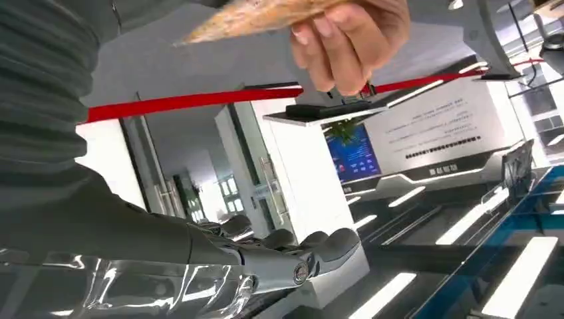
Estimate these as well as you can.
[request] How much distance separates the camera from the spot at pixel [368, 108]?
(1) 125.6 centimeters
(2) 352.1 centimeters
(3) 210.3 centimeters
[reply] 1
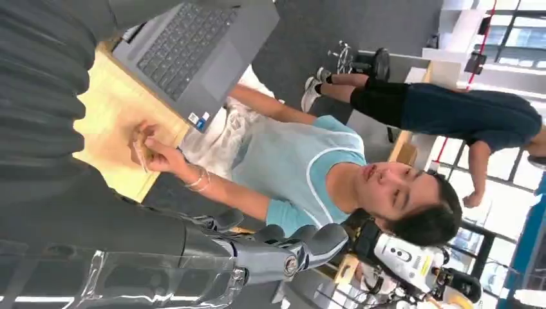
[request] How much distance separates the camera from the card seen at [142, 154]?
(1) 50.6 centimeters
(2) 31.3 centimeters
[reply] 1
